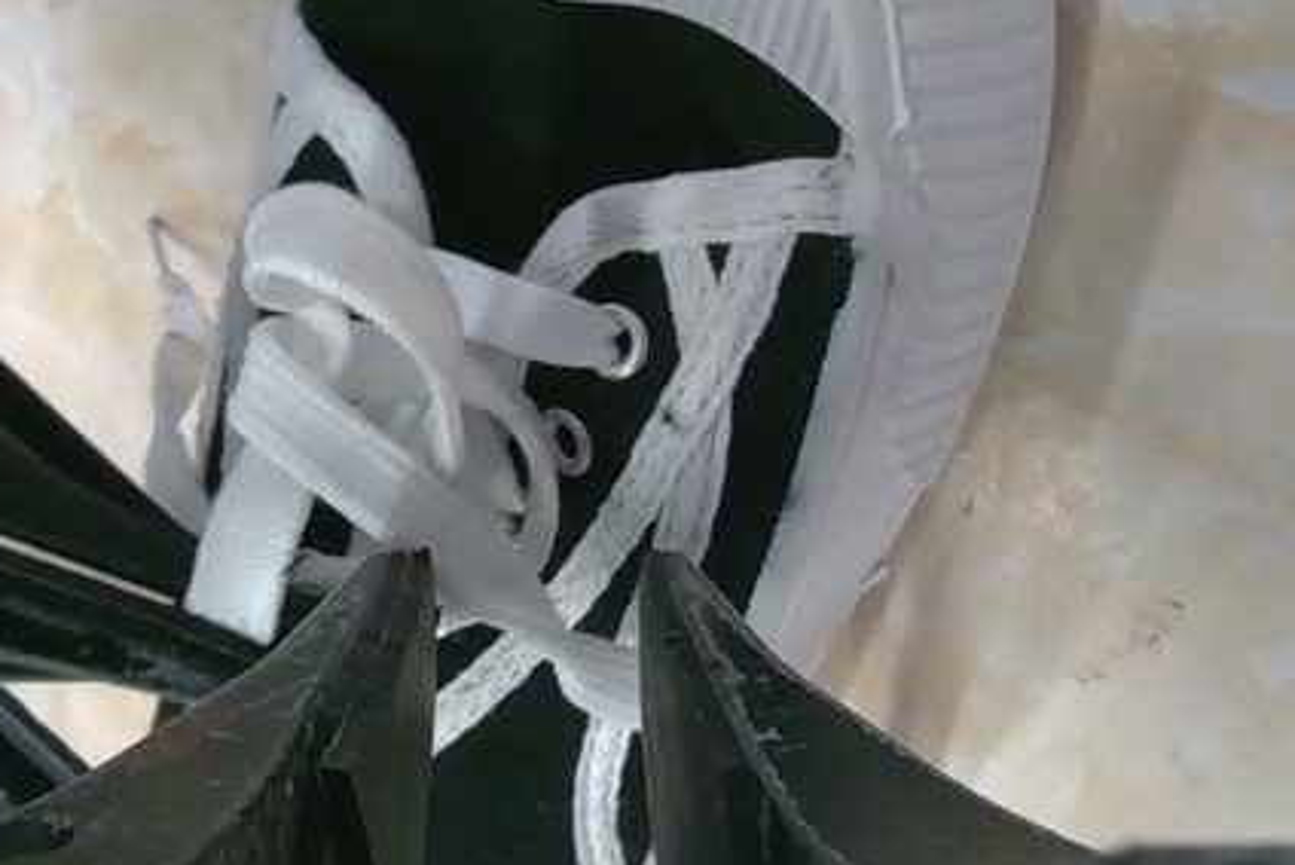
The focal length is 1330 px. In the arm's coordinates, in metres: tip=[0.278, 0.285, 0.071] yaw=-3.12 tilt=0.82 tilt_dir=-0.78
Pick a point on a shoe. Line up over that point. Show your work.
Shoe: pixel (664, 50)
Spot straight below the gripper: (589, 541)
Offset right in the image ≈ 0.006 m
Offset up in the image ≈ 0.057 m
Image right, in the arm's axes = (cos(yaw), sin(yaw)) = (cos(-3.12), sin(-3.12)) = (-1.000, -0.022)
Image up, in the arm's axes = (-sin(yaw), cos(yaw)) = (0.022, -1.000)
Move = offset right · image right + offset up · image up = 0.006 · (-1.000, -0.022) + 0.057 · (0.022, -1.000) = (-0.005, -0.057) m
New position = tip + move = (0.278, 0.285) + (-0.005, -0.057) = (0.273, 0.228) m
Distance to move = √((-0.005)² + (-0.057)²) = 0.057 m
Lined up before moving (within 0.02 m)? 0.057 ≥ 0.02, so no
